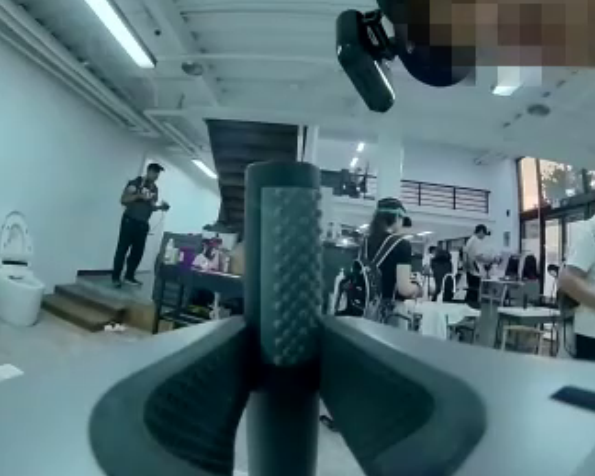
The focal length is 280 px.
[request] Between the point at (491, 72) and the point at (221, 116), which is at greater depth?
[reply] The point at (221, 116)
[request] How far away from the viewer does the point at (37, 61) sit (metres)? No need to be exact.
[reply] 1.6 m
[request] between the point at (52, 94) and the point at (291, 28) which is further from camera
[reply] The point at (52, 94)
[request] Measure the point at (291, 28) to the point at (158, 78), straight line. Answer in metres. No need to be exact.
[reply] 1.8 m
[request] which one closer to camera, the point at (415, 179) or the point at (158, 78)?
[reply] The point at (158, 78)
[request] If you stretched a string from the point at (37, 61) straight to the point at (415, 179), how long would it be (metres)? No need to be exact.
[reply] 7.8 m
